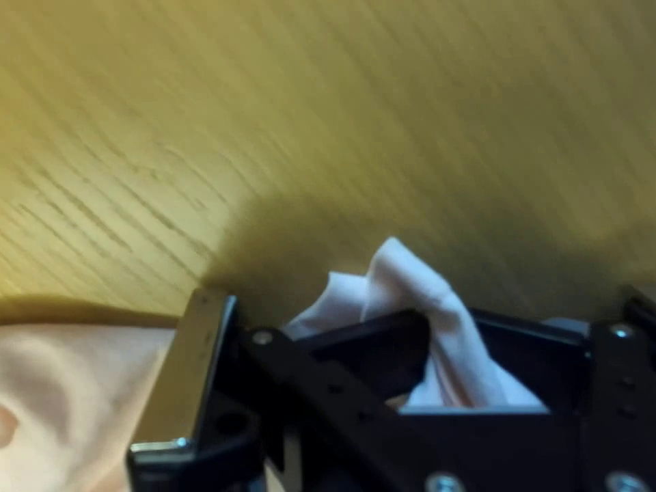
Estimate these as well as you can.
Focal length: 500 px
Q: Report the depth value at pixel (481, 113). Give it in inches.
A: approx. 4.9 in
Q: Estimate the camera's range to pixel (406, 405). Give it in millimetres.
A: approx. 90 mm
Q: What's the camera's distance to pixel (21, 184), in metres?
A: approx. 0.132 m
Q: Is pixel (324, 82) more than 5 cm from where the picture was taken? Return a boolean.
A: true
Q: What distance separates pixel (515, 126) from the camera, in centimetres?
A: approx. 12.6 cm
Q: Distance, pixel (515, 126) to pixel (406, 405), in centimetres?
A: approx. 7.6 cm
